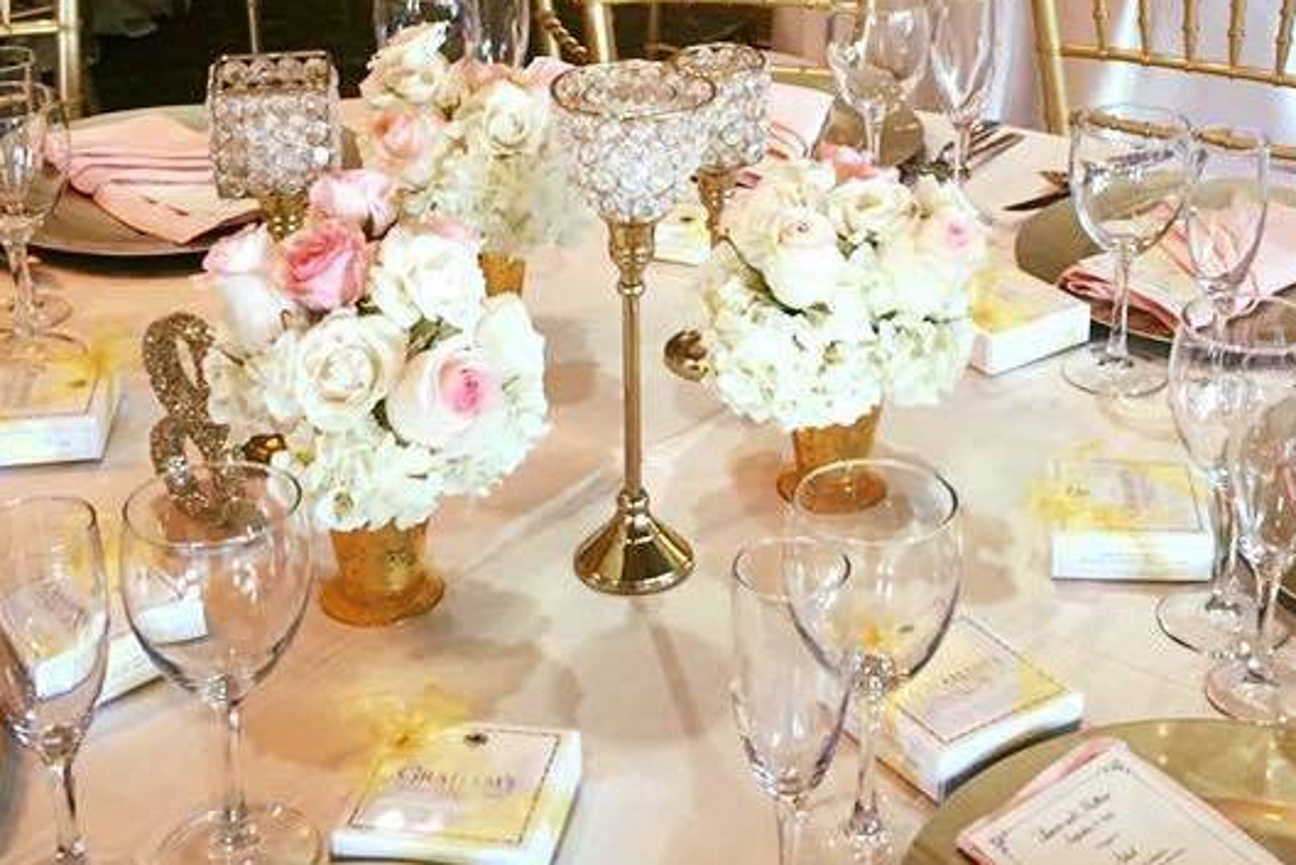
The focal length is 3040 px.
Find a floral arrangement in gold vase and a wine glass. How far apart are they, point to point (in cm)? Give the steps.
Floral arrangement in gold vase: pixel (376, 381), depth ~ 172.0 cm
Wine glass: pixel (875, 635), depth ~ 160.2 cm
Gap across the image ~ 31.1 cm
Depth gap = 172.0 - 160.2 = 11.8 cm
Straight-line distance = sqrt(gap across the image**2 + depth gap**2) = sqrt(31.1**2 + 11.8**2) = 33.3 cm
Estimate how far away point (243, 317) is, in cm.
176.6
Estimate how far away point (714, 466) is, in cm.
200.8
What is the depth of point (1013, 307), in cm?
216.3
